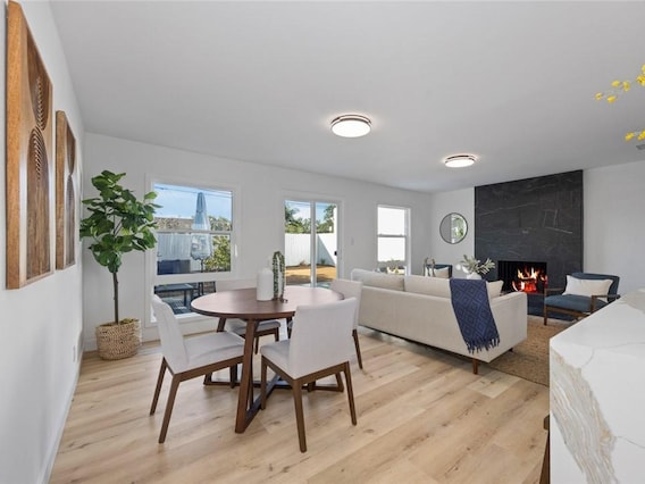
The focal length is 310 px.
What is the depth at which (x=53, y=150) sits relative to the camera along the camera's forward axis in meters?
1.72

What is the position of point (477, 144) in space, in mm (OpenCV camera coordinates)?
(1903, -1187, 3682)

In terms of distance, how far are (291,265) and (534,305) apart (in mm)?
4291

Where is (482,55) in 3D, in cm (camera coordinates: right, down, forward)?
(103, -120, 194)

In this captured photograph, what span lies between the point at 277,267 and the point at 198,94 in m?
1.56

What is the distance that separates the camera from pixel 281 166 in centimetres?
483

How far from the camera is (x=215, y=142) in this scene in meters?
3.75

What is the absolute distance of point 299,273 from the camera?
5278 millimetres

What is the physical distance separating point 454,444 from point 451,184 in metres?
5.24

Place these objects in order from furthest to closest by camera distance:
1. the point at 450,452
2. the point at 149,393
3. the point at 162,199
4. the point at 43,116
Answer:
the point at 162,199 > the point at 149,393 > the point at 450,452 > the point at 43,116

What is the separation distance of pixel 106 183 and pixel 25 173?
7.19 feet

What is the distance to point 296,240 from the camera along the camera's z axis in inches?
205

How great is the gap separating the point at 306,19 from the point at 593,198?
5.45 meters

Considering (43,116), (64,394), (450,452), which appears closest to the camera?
(43,116)

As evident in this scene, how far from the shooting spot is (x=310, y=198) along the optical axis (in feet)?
17.3

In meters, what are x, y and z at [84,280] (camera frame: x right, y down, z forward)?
(-2.57, 0.41, 3.46)

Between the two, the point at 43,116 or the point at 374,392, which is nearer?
the point at 43,116

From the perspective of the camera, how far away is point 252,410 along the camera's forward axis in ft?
7.03

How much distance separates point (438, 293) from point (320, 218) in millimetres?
2825

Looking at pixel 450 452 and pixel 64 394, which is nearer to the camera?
pixel 450 452

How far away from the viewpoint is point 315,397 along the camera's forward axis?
2390 millimetres

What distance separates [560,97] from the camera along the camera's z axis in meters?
2.45

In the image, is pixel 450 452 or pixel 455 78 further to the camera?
pixel 455 78
